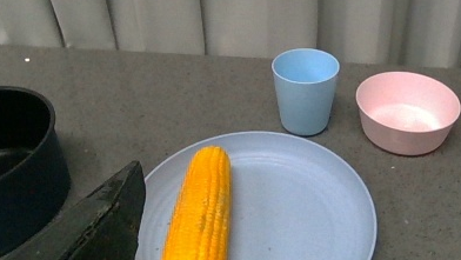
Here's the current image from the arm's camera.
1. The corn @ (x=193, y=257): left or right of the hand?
Left
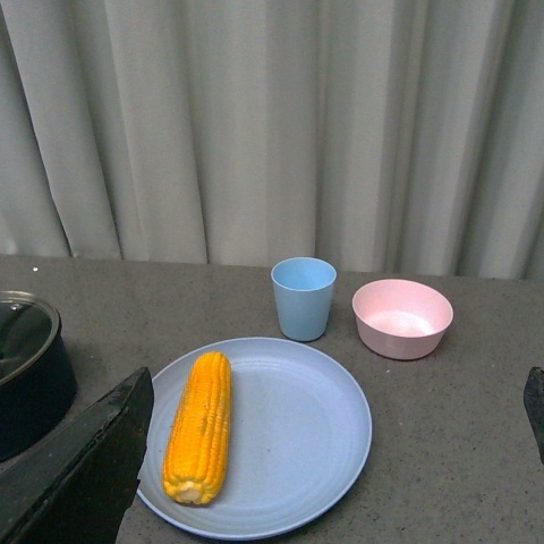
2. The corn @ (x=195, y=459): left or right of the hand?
Left
